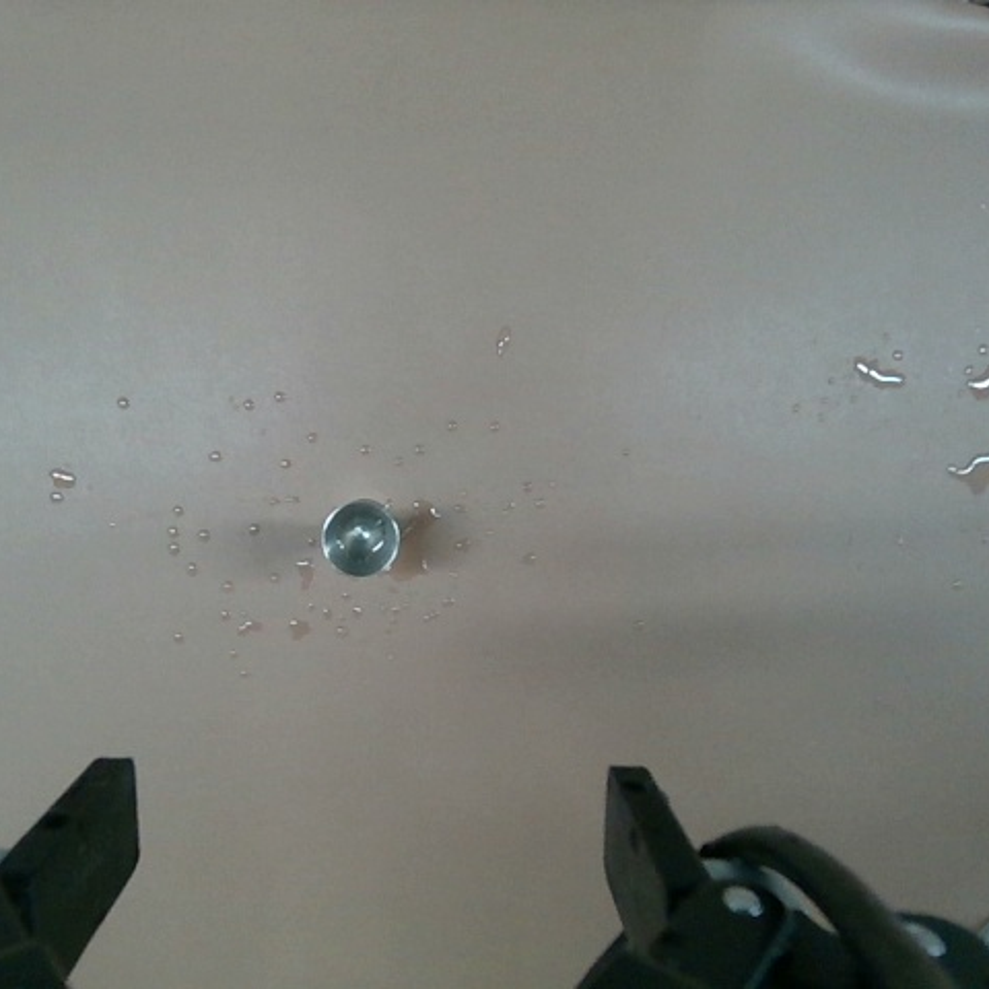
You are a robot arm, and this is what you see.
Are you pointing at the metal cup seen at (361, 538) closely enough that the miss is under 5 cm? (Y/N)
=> Y.
